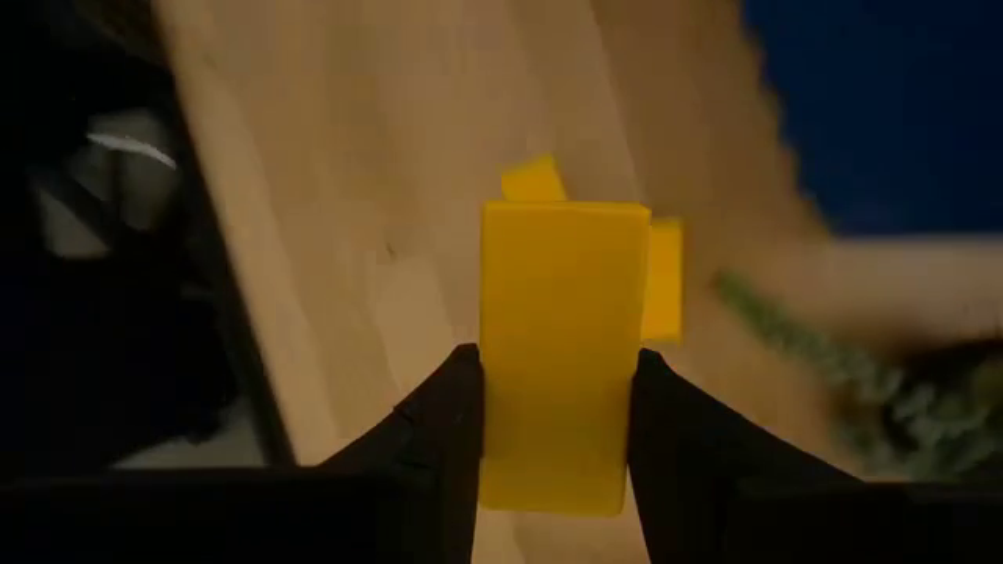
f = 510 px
Determine the physical width of the held yellow block. Use mm. Use a full sentence. The held yellow block measures 29 mm across.
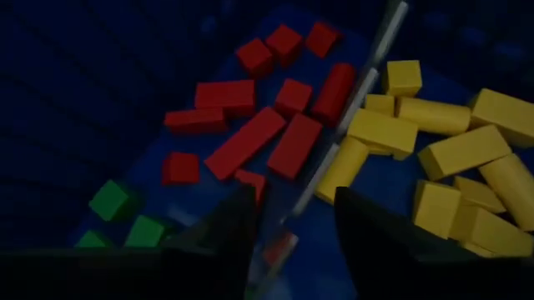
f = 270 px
Determine the physical width of the yellow block near (x=451, y=150). Use mm. Use a full sentence. The yellow block near (x=451, y=150) measures 30 mm across.
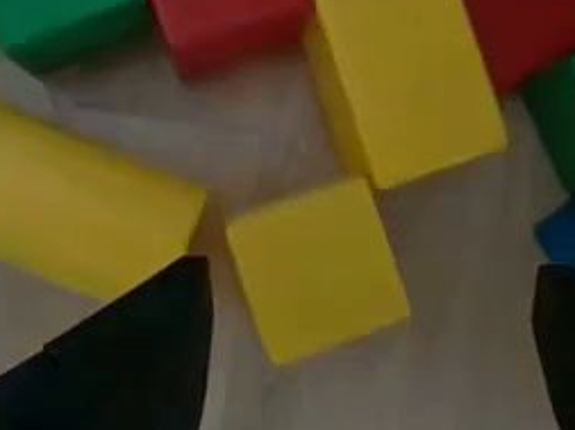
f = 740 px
Determine the physical width of the small yellow block. Use mm. Use a full sentence. The small yellow block measures 30 mm across.
